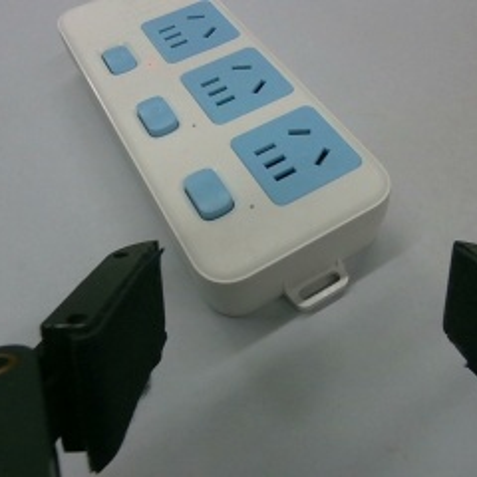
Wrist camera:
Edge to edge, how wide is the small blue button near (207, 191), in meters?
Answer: Close to 0.012 m.
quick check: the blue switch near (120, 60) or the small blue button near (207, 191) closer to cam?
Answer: The small blue button is closer to the camera.
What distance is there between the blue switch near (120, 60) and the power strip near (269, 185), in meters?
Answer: Just about 0.091 m.
